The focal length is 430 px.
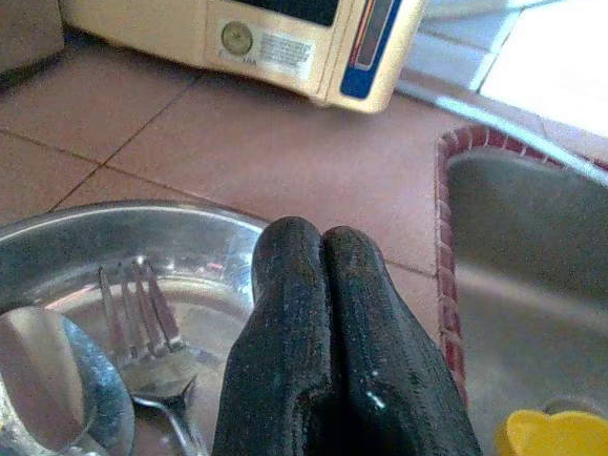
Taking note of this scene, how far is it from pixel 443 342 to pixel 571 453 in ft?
0.633

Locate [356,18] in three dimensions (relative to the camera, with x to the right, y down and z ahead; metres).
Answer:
(0.029, -0.117, 0.236)

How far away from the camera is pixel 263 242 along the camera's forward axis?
0.302 feet

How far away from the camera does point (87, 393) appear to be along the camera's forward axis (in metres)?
0.124

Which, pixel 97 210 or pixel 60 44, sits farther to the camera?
pixel 60 44

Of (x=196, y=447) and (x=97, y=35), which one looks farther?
(x=97, y=35)

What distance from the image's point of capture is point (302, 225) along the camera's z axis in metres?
0.095

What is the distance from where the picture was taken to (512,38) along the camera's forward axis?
378 millimetres

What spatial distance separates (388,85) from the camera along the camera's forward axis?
10.49 inches

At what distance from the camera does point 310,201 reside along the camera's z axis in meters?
0.237

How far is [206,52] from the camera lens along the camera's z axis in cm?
25.9

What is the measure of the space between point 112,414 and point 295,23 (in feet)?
0.706

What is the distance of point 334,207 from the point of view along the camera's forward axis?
239 millimetres

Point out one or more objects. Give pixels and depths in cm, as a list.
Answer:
- steel bowl (28, 251): 14.3 cm
- fork (149, 326): 15.3 cm

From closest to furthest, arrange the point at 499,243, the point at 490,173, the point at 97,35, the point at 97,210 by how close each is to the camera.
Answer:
the point at 97,210 < the point at 97,35 < the point at 490,173 < the point at 499,243

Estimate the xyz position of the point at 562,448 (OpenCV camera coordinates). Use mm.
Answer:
(180, 153, 295)

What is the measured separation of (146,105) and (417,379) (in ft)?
0.838

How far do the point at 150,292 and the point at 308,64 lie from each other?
0.168 metres
